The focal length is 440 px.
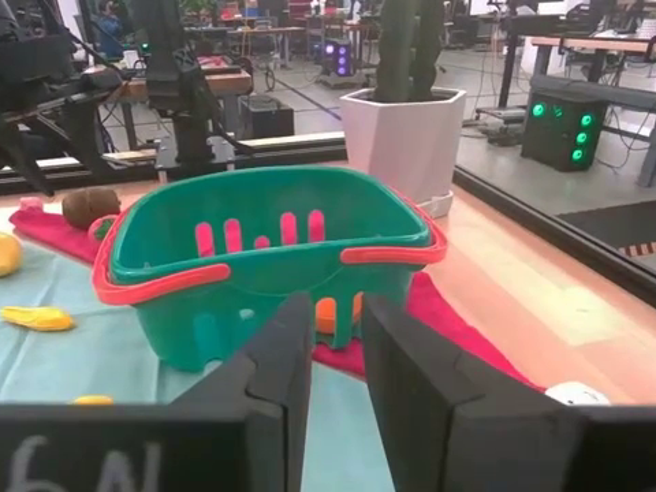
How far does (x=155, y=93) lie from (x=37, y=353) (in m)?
0.425

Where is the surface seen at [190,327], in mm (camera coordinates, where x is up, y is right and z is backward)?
(-53, -90, -281)

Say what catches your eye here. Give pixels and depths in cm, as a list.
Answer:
- teal plastic tupperware (258, 267): 26.4 cm

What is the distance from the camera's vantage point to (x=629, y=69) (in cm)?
304.3

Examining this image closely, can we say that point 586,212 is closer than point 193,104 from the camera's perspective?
No

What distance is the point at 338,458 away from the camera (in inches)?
10.03

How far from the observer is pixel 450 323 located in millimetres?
362

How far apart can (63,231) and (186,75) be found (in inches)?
10.97

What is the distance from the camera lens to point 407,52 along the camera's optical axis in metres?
0.472

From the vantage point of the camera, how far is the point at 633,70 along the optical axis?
3.036 meters

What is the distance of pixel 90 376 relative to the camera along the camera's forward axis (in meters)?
0.309

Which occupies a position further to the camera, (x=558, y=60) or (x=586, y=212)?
(x=558, y=60)

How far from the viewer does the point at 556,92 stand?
9.781 feet

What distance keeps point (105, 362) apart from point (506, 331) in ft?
1.023

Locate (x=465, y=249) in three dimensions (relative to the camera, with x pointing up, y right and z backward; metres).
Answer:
(-0.003, 0.146, -0.482)

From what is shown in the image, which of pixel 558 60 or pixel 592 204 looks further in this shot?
pixel 558 60

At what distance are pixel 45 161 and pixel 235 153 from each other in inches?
12.22

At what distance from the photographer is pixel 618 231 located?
85.55 inches
